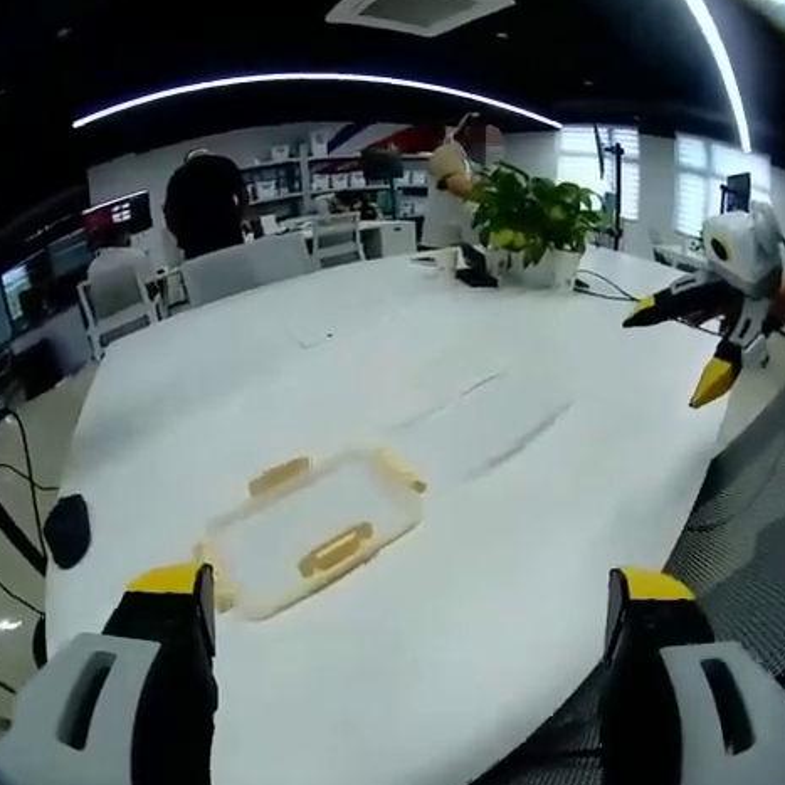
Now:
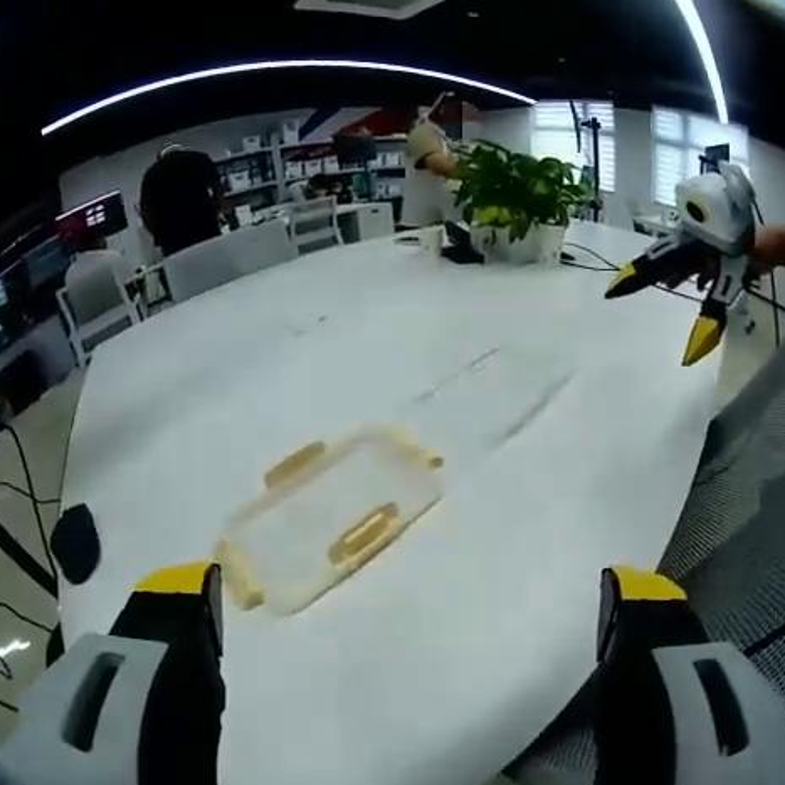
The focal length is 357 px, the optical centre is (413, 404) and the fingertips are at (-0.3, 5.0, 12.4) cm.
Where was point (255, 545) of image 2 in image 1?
[232, 551]
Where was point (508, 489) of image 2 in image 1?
[490, 519]
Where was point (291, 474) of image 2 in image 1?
[274, 486]
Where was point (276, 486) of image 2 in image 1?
[259, 496]
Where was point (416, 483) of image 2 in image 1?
[396, 505]
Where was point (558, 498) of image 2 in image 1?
[543, 531]
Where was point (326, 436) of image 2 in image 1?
[314, 452]
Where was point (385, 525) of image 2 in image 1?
[358, 544]
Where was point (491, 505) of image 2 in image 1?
[470, 533]
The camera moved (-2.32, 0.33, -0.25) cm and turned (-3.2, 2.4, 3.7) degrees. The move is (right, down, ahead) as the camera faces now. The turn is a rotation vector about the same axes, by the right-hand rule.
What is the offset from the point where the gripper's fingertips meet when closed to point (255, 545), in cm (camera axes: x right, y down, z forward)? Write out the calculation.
Same point in image 1: (232, 551)
Lens distortion: too large to triangulate
Depth ≈ 24.9 cm
Right of the camera ≈ -12.6 cm
Down from the camera ≈ 11.2 cm
From the fingertips = (right, down, depth) − fingertips = (-12.6, 11.2, 24.9) − (-0.3, 5.0, 12.4) = (-12.3, 6.2, 12.5) cm
Would the fingertips close on that exact spot? no
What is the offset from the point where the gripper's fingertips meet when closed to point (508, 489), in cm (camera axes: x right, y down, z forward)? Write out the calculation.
Same point in image 1: (490, 519)
Lens distortion: small
Corrected for the turn = (490, 519) rotated by (3.2, -2.4, -3.7) degrees = (480, 492)
Disparity in x = 480 − 508 = -28 px
Pixels from centre = 480 − 413 = 67 px
Depth = (focal length × move right − pixels from centre × move ahead) ÷ disparity = (357 × (-2.32) − 67 × (-0.25)) ÷ (-28) = (-828.24 − (-16.75)) ÷ (-28) = -811.49 ÷ (-28) = 29.0 cm
Right of the camera ≈ 8.1 cm
Down from the camera ≈ 7.2 cm
From the fingertips = (right, down, depth) − fingertips = (8.1, 7.2, 29.0) − (-0.3, 5.0, 12.4) = (8.4, 2.2, 16.6) cm
Would the fingertips close on that exact spot? no
